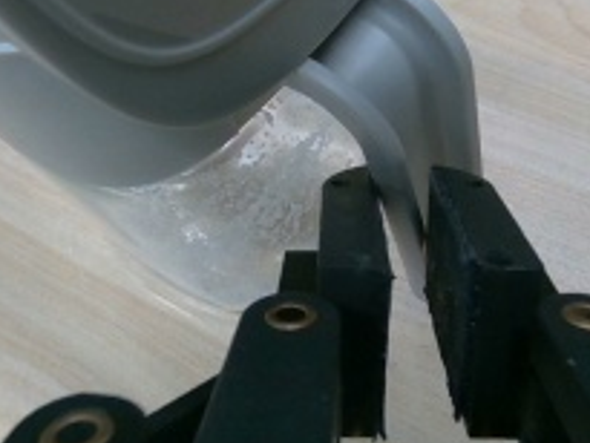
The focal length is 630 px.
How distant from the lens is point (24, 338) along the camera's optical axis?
0.605 feet

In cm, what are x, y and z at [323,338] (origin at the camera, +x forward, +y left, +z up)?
(6.7, -0.3, -1.2)

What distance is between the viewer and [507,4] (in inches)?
7.85

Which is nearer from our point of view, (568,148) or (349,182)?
(349,182)

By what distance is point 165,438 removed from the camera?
0.210 feet

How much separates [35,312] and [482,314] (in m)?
0.15

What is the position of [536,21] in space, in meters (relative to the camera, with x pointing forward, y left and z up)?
(0.193, -0.079, 0.065)

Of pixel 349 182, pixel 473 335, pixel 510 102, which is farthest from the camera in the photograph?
pixel 510 102

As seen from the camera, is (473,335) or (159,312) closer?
(473,335)

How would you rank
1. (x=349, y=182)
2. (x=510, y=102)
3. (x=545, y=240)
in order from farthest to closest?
(x=510, y=102) > (x=545, y=240) > (x=349, y=182)

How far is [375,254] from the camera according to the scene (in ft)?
0.26

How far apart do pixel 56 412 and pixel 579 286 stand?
130 mm

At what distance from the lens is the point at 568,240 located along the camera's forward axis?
0.520ft

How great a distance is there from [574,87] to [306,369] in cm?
15.2

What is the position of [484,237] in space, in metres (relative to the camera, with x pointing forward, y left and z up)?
(0.079, -0.025, -0.002)

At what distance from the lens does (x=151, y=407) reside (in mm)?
166

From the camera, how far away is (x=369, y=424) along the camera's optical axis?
8.0 centimetres

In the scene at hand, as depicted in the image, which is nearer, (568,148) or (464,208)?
(464,208)

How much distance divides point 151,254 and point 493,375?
0.12 metres

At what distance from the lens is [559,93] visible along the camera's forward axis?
179 millimetres

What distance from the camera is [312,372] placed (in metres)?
0.06

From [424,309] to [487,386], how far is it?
0.273 ft

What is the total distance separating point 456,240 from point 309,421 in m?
0.04
